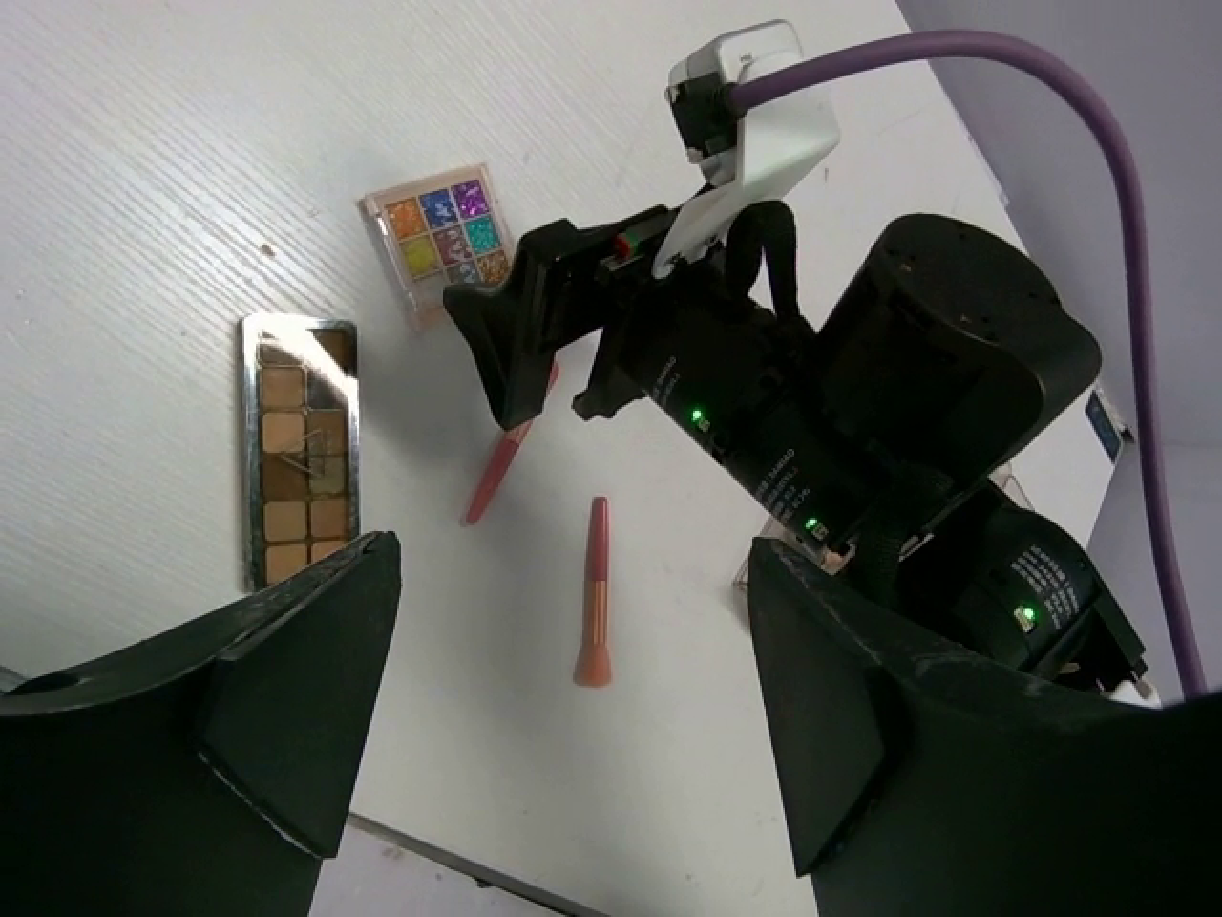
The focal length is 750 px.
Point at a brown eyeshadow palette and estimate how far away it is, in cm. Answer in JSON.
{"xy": [298, 362], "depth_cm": 35.5}
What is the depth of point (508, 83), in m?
0.410
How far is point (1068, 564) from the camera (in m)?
0.241
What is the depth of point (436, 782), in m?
0.412
